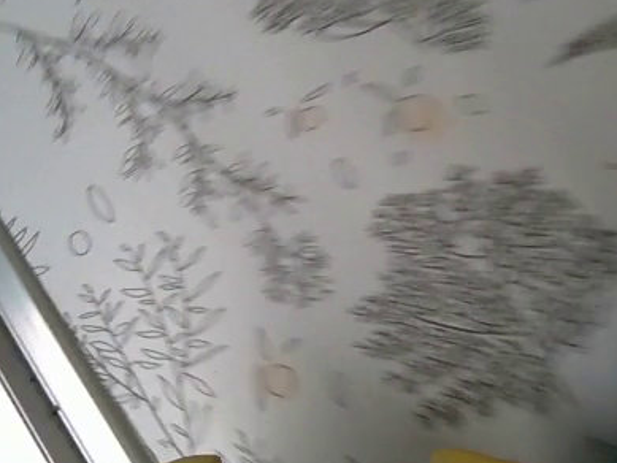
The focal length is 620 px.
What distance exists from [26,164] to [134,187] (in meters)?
0.032

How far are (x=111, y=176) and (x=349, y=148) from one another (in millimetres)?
62

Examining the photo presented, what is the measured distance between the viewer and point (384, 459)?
0.459 feet

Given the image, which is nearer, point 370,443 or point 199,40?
point 370,443

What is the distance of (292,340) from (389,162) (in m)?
0.049

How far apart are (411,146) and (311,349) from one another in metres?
0.054

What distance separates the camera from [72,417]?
0.502 ft

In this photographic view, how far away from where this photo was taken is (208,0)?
164 millimetres

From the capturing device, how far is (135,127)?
0.162 meters

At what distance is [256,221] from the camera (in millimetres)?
153

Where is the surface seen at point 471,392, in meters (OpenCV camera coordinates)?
(0.037, 0.037, 0.139)

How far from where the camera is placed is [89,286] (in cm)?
15.8

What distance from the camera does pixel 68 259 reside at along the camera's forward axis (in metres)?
0.160

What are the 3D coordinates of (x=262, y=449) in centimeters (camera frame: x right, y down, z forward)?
(-1.1, 5.1, 14.5)

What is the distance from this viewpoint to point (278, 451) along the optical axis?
0.472 ft

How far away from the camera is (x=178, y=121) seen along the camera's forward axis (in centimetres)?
16.0

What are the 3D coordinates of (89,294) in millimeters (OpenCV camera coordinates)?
(-55, 16, 157)

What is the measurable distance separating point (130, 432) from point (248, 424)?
0.029m

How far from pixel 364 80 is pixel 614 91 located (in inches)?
2.33
